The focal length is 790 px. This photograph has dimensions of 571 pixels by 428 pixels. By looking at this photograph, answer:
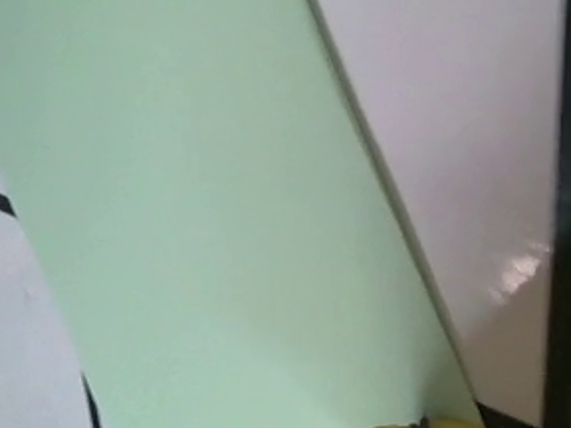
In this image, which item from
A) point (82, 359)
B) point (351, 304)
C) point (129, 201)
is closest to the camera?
point (351, 304)

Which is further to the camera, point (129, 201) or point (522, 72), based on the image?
point (129, 201)

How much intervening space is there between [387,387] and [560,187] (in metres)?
0.038

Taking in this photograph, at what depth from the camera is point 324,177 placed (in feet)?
0.307

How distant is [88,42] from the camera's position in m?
0.123

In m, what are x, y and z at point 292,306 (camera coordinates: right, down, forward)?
(0.001, 0.012, 0.106)

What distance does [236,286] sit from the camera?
0.376 feet

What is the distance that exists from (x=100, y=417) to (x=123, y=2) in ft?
0.285

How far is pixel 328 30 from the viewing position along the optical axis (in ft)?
0.283

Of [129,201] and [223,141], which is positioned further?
[129,201]

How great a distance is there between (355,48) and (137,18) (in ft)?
0.133

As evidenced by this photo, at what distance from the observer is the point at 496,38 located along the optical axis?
0.071m

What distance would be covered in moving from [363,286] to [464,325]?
1.5 cm

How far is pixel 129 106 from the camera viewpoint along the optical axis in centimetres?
12.0

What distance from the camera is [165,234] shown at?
0.123 meters

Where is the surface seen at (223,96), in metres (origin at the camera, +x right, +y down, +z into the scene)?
(-0.008, -0.015, 0.103)

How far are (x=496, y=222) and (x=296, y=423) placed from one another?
0.051 meters

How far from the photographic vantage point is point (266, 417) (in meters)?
0.119

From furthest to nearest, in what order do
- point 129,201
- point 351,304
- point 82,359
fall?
1. point 82,359
2. point 129,201
3. point 351,304

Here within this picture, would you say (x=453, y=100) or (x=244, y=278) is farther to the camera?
(x=244, y=278)

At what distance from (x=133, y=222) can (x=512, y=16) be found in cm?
7.7

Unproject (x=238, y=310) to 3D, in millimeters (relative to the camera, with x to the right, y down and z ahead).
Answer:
(-6, 14, 116)

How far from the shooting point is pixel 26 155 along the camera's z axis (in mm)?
150
